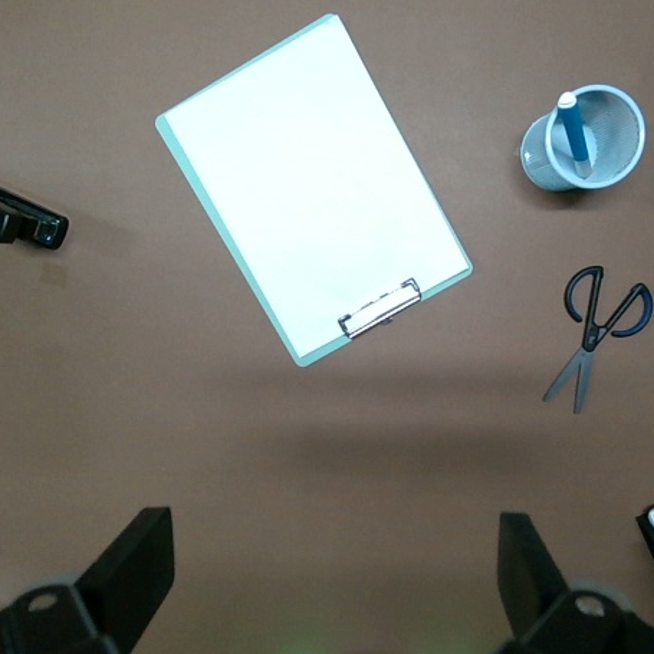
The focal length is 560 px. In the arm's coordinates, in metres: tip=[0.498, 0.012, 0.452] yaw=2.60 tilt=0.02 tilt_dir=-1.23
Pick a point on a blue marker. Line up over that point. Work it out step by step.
Blue marker: pixel (569, 112)
Where the gripper would land: (370, 335)
Offset right in the image: about 0.179 m
Offset up in the image: about 0.206 m
Image right, in the arm's axes = (cos(yaw), sin(yaw)) = (cos(2.60), sin(2.60)) = (-0.857, 0.516)
Image up, in the arm's axes = (-sin(yaw), cos(yaw)) = (-0.516, -0.857)
Move = offset right * image right + offset up * image up = 0.179 * (-0.857, 0.516) + 0.206 * (-0.516, -0.857) = (-0.260, -0.084) m
Goal = tip + move = (0.498, 0.012) + (-0.260, -0.084) = (0.238, -0.072) m
Length of the move = sqrt((-0.260)^2 + (-0.084)^2) = 0.273 m
Already lined up (within 0.02 m)? 0.273 >= 0.02, so no
